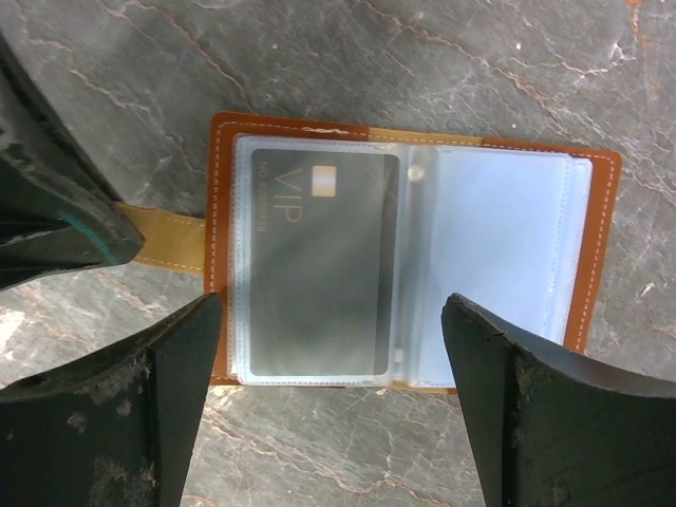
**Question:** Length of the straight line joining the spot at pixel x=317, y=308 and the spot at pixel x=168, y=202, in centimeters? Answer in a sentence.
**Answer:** A straight line from the spot at pixel x=317, y=308 to the spot at pixel x=168, y=202 would be 7 cm long.

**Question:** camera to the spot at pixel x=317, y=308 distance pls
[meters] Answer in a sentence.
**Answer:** In this image, the depth of the spot at pixel x=317, y=308 is roughly 0.16 m.

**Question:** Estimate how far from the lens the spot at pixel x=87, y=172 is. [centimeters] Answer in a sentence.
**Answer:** The spot at pixel x=87, y=172 is at a depth of 10 cm.

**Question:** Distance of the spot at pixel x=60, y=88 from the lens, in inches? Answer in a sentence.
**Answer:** The distance from the camera to the spot at pixel x=60, y=88 is 6 in.

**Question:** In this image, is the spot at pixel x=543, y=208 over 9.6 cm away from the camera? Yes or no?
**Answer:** Yes

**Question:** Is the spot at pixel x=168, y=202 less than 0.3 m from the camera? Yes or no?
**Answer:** Yes

